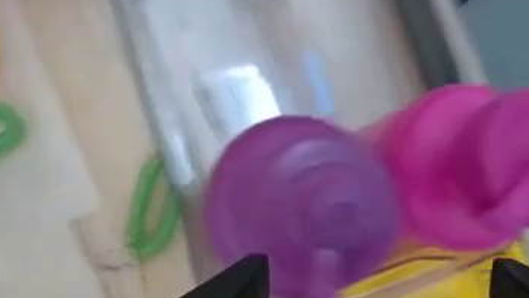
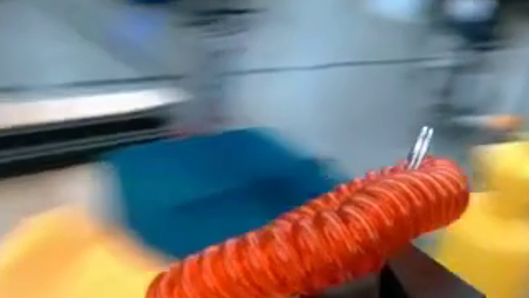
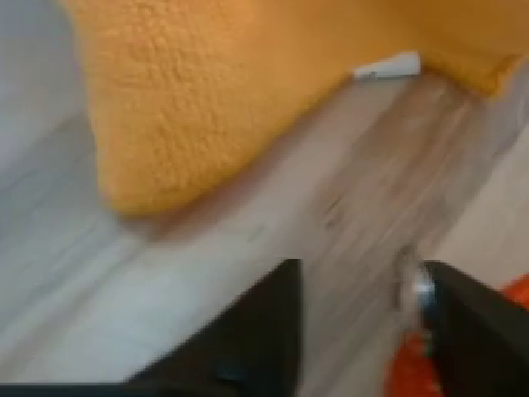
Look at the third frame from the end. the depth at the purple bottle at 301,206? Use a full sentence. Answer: The purple bottle at 301,206 lies at roughly 15.5 centimetres from the camera.
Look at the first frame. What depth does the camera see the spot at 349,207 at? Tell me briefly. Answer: The depth at the spot at 349,207 is 15.0 centimetres.
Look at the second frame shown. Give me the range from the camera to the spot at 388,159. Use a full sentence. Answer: Looking through the camera, the spot at 388,159 is about 302.4 centimetres away.
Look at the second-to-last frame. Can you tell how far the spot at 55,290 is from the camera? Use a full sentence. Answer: Seen from the camera, the spot at 55,290 lies at a depth of 33.4 centimetres.
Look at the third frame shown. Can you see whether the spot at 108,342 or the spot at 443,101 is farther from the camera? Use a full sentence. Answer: Of the spot at 108,342 and the spot at 443,101, the one with the larger depth is the spot at 443,101.
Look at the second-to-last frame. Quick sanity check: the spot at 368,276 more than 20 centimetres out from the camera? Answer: Nope
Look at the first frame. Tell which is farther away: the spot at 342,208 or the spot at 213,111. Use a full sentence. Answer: Of the spot at 342,208 and the spot at 213,111, the one sitting further away is the spot at 213,111.
